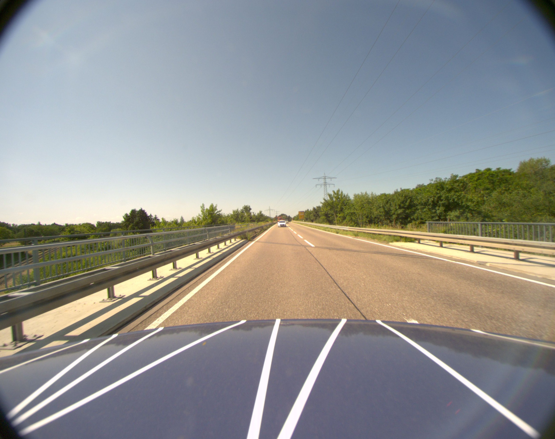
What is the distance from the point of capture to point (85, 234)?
7028 cm

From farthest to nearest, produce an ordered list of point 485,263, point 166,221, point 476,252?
1. point 166,221
2. point 476,252
3. point 485,263

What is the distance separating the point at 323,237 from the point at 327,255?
9.94 meters

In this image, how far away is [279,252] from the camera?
32.3 ft

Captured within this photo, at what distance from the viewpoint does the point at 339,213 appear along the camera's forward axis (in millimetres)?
42731

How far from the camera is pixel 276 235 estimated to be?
2104 centimetres

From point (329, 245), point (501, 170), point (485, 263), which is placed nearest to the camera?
point (485, 263)

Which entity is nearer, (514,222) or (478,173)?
(514,222)

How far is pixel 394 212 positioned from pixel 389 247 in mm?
19879

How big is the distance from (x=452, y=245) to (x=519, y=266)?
1.79 m

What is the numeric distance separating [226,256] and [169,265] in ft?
11.8

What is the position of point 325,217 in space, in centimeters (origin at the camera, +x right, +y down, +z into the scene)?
(1270, -117, 5288)

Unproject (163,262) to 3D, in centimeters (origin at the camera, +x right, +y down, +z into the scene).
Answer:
(-293, 105, 496)

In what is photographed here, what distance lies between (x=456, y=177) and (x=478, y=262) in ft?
41.4

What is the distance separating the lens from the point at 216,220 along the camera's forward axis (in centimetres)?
2877

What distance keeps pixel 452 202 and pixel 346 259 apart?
12846mm

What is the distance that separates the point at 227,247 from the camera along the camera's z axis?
11.8 m

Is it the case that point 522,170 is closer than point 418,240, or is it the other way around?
point 418,240

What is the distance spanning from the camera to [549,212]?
15.3 m

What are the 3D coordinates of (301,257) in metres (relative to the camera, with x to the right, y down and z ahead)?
(1.06, 1.62, 8.87)

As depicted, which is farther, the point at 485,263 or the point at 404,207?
the point at 404,207

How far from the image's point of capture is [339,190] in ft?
138

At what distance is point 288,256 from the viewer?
910 centimetres
